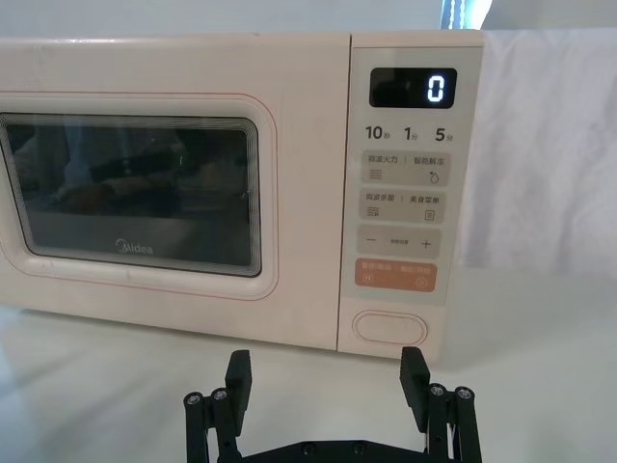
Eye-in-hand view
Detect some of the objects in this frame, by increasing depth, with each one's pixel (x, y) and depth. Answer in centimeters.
pink microwave oven: [300, 189], 27.2 cm
white cloth: [541, 193], 52.8 cm

